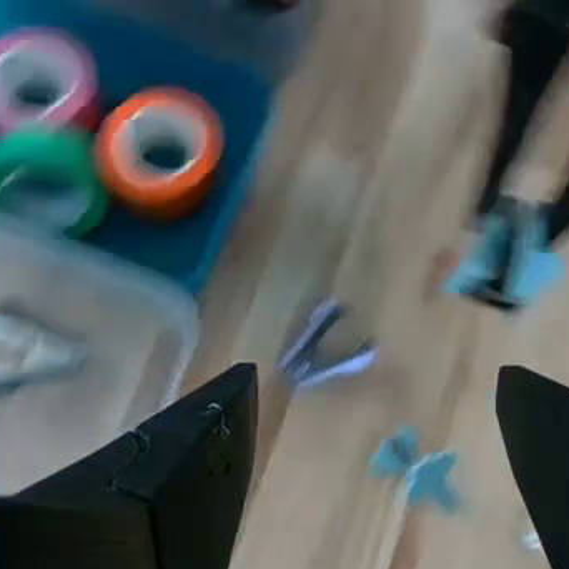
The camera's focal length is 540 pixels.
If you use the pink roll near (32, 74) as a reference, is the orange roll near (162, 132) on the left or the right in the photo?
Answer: right
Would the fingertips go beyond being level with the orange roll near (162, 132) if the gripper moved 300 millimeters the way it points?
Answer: yes
